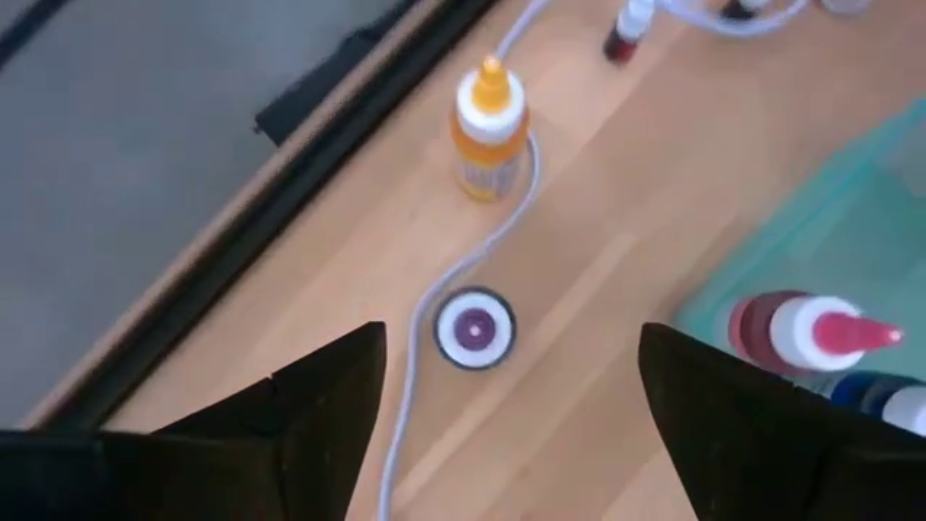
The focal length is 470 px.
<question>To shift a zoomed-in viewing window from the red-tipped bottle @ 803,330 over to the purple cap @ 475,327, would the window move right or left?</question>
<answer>Left</answer>
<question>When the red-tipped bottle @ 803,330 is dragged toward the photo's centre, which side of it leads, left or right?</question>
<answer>Left</answer>
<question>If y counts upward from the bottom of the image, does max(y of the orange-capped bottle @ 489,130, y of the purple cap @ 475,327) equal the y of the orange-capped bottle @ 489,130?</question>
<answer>Yes</answer>
